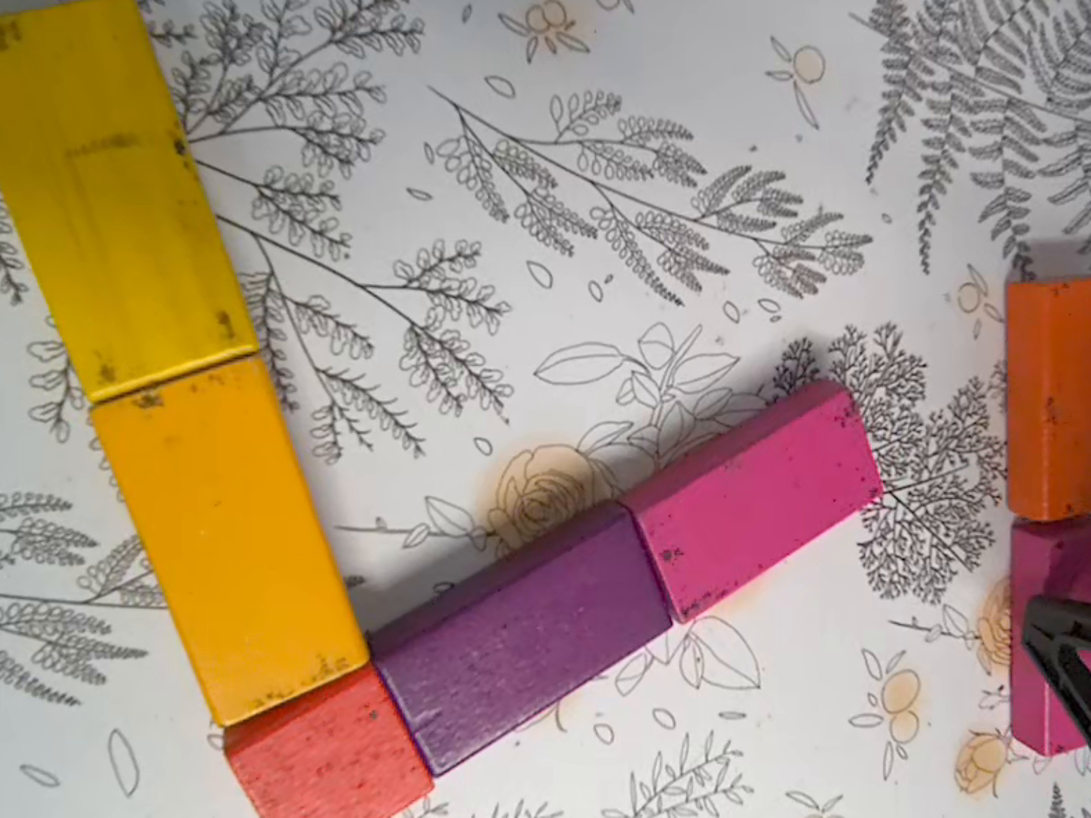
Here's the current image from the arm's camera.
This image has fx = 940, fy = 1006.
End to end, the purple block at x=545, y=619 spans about 5.9 cm.
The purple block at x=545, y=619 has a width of 3.1 cm.
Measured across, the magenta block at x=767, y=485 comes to 3.1 cm.
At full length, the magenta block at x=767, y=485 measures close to 5.9 cm.
